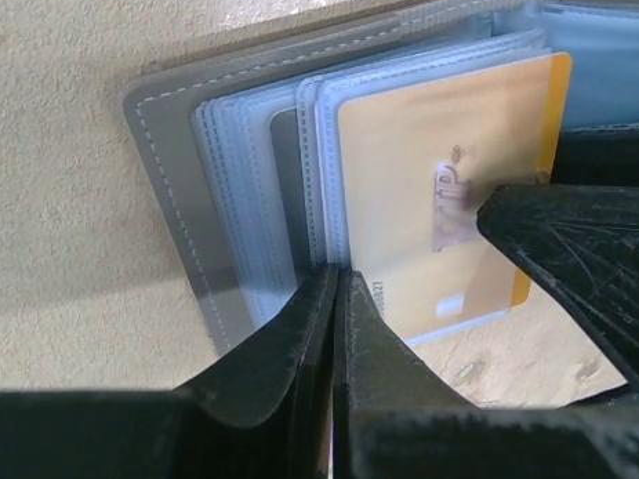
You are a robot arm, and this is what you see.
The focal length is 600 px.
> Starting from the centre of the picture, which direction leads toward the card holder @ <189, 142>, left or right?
Left
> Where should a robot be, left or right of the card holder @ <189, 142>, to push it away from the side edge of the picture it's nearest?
Left
